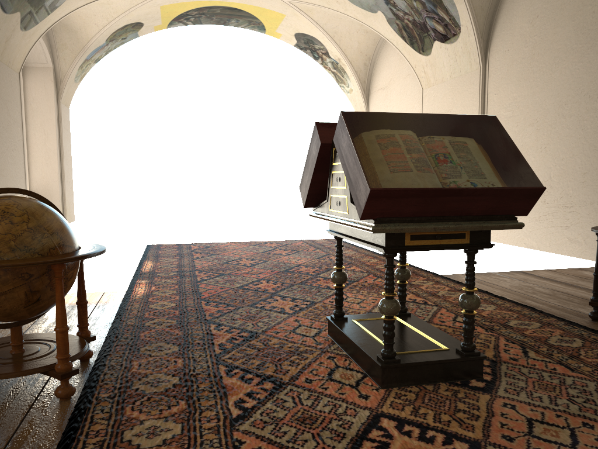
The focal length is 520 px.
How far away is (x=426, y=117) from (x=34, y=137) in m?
16.7

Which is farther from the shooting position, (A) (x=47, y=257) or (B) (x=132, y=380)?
(B) (x=132, y=380)

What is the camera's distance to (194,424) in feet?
10.2

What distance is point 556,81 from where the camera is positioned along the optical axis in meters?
10.3

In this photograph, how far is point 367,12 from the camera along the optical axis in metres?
15.2

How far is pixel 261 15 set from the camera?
18522 millimetres

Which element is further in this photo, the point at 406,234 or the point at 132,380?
the point at 132,380

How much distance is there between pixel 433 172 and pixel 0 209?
9.46 feet

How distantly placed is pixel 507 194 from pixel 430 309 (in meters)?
2.67

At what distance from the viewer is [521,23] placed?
1123cm

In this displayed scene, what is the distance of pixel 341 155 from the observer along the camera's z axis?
3692mm

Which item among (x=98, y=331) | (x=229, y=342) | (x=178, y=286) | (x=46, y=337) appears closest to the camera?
(x=46, y=337)

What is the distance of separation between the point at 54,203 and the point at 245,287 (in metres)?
13.0

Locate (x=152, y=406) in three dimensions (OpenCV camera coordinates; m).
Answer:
(-0.96, 1.12, 3.37)

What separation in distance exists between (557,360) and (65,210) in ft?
56.7

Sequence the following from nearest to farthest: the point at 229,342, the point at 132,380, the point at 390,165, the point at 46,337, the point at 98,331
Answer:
1. the point at 390,165
2. the point at 132,380
3. the point at 46,337
4. the point at 229,342
5. the point at 98,331

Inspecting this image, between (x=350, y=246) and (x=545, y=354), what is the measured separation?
7.28 meters

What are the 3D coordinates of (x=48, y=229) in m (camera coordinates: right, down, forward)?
(-1.72, -0.04, 3.56)

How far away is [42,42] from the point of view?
1603 centimetres

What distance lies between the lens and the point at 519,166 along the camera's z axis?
3572mm

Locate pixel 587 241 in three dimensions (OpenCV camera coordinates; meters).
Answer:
(5.34, 0.12, 9.60)

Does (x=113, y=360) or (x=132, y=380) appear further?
(x=113, y=360)

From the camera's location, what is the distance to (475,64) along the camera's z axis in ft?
41.8
